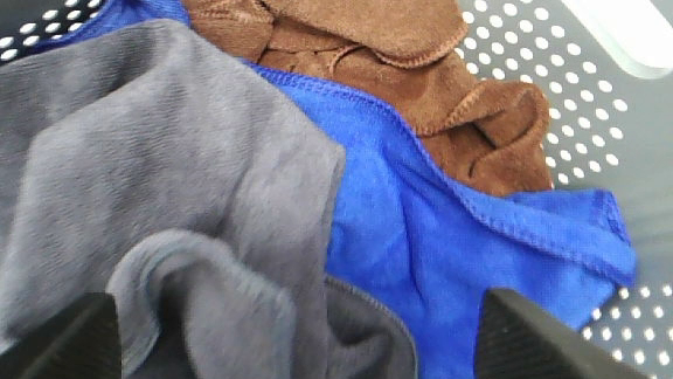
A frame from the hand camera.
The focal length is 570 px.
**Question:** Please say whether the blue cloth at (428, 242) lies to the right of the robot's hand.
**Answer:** yes

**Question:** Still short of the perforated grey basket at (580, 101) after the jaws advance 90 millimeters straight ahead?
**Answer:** yes

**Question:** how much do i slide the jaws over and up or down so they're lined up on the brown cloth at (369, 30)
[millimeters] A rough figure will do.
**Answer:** That's 37 millimeters right and 42 millimeters up.

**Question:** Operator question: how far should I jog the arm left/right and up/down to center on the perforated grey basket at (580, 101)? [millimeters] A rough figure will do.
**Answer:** Adjust 132 millimeters right and 12 millimeters up.

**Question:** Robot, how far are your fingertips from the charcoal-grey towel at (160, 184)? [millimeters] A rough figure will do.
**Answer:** About 108 millimeters straight-line.

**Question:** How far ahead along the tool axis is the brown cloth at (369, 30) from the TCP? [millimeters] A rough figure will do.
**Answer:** Approx. 179 millimeters.

